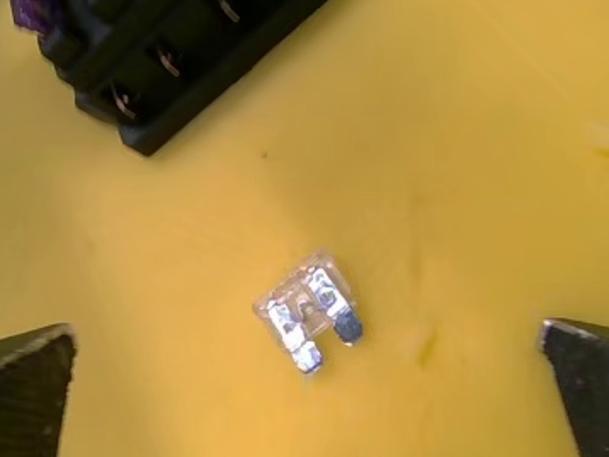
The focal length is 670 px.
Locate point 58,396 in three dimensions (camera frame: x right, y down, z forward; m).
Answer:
(-0.035, 0.024, 0.091)

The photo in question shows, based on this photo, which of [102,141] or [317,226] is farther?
[102,141]

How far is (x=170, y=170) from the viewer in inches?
6.49

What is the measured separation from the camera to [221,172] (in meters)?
0.156

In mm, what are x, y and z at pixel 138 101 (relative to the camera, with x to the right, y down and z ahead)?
(-41, -31, 164)

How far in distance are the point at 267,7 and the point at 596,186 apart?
0.082 meters

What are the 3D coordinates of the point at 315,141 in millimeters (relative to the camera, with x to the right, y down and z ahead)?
(2, -18, 144)

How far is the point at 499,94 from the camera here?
0.407 feet

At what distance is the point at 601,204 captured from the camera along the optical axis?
10.9 cm

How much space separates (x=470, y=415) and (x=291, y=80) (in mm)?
82

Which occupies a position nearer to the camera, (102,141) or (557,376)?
(557,376)

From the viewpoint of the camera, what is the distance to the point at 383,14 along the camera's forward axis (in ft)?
0.472

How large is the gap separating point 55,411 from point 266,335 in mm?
52

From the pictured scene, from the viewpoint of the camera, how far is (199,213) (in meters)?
0.155

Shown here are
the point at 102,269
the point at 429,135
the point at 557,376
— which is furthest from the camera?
the point at 102,269

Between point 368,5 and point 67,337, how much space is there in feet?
0.308

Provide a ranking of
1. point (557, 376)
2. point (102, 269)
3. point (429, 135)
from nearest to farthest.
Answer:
point (557, 376) < point (429, 135) < point (102, 269)

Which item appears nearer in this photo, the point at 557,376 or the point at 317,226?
the point at 557,376

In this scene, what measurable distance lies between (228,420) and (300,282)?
0.031 metres

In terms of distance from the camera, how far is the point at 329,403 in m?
0.122

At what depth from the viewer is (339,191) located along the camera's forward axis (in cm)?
13.6

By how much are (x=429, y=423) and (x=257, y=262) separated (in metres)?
0.049

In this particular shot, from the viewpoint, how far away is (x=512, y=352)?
0.109 metres
